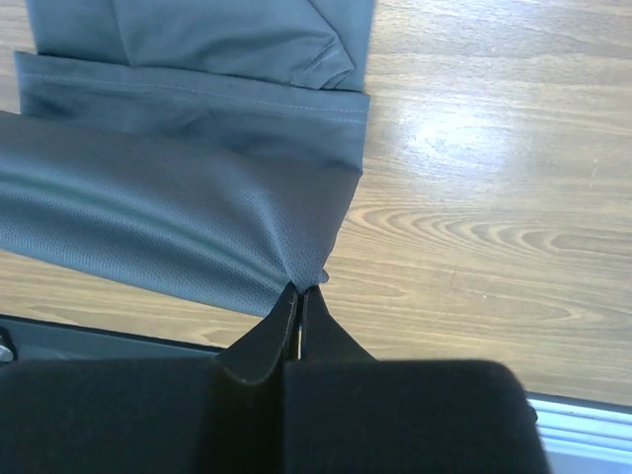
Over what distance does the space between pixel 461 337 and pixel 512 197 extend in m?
0.154

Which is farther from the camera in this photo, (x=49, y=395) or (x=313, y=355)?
(x=313, y=355)

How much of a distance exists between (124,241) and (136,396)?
13.1 centimetres

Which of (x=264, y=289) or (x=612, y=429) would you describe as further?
(x=612, y=429)

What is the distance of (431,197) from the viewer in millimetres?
296

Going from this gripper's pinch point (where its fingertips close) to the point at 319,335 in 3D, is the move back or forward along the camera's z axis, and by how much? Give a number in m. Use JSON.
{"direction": "back", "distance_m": 0.057}

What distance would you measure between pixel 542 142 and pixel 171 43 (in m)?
0.254

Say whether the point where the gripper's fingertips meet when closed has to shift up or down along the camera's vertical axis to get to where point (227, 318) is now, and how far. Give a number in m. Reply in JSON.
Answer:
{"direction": "down", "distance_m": 0.060}

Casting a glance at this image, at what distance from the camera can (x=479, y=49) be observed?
237 mm

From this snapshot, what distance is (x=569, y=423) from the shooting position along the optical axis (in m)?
0.437

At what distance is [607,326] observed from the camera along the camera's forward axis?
35.4 centimetres

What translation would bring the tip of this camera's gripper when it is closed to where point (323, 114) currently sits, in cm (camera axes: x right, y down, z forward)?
(0.9, -10.2, 10.6)

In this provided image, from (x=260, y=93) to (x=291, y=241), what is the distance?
15.0cm

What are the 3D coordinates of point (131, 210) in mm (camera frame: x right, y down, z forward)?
(-71, -11, 147)

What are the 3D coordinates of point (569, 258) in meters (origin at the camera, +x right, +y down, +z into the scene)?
(0.206, 0.016, 0.316)

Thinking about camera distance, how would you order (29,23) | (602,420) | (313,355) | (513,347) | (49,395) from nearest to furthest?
(49,395), (313,355), (29,23), (513,347), (602,420)

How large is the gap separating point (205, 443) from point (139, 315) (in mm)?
406

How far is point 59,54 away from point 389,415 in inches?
12.25

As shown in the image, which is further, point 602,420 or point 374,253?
point 602,420

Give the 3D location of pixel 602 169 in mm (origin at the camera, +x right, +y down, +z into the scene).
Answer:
(202, -50, 272)

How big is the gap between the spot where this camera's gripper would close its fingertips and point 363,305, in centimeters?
22.5

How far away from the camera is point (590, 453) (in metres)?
0.466

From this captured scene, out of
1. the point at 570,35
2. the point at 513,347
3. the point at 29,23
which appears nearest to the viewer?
the point at 570,35

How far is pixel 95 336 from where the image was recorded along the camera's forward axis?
42.4cm

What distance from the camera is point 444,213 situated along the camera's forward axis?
0.303 metres

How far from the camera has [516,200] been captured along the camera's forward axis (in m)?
0.291

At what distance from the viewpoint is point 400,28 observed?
23.4 cm
